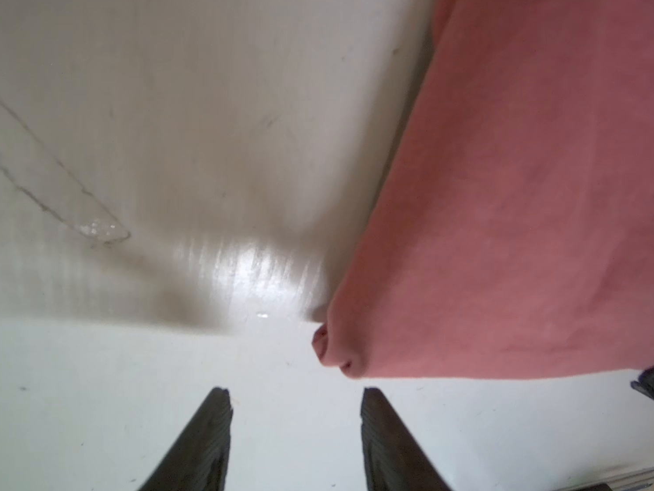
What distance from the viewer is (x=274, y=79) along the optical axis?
7.3cm

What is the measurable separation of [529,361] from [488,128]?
12.7cm

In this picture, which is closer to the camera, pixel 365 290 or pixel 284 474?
pixel 365 290

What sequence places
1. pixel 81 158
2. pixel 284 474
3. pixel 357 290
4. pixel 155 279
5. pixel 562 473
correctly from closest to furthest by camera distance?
pixel 81 158, pixel 155 279, pixel 357 290, pixel 284 474, pixel 562 473

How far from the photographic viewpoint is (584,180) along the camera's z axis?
0.102m

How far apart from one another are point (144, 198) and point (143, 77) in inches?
1.12

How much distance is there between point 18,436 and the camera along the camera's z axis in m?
0.099

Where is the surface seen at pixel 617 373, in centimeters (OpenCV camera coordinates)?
(21.6, 9.0, 25.0)

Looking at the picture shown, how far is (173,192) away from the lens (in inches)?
3.05

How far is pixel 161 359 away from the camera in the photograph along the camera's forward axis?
0.340 feet

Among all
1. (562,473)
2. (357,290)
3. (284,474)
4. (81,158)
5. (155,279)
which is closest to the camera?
(81,158)

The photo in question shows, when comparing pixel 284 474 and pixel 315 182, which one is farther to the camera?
pixel 284 474

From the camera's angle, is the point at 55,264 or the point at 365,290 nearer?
the point at 55,264

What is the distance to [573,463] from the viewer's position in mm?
348

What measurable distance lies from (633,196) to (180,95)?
0.498 ft

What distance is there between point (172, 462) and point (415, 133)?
0.098 meters

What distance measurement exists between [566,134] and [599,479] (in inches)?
21.00

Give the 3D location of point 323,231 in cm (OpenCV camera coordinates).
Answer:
(-0.2, -0.5, 10.1)

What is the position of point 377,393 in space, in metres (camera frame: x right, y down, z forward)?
(0.014, 0.041, 0.091)

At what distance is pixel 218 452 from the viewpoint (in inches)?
3.17

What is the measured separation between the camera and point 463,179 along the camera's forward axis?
0.094m

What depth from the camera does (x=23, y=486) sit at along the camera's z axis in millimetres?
111

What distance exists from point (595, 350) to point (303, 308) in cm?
17.3
